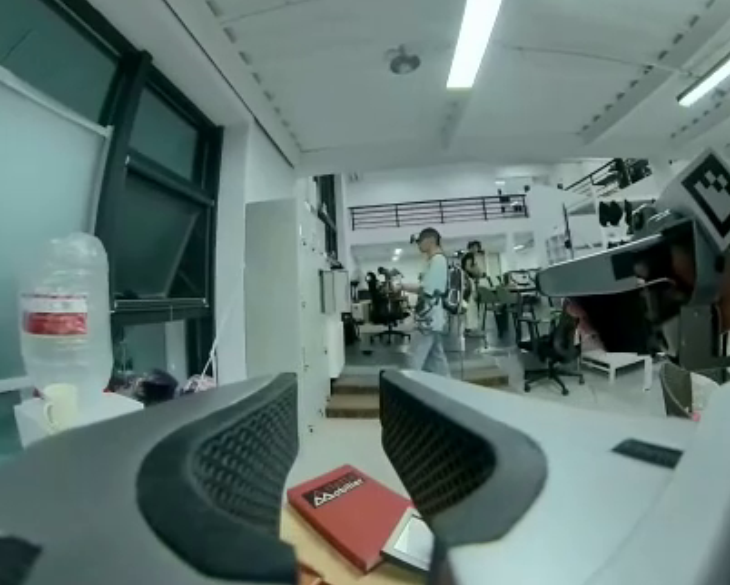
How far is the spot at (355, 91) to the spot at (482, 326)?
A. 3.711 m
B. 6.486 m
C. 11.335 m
A
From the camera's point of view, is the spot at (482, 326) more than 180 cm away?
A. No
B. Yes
B
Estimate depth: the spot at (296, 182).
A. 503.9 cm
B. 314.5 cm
B
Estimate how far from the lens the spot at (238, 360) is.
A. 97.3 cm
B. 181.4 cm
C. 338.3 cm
B
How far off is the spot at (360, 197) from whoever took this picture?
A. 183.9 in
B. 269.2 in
A
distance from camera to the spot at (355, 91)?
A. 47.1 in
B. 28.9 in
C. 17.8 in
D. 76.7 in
D
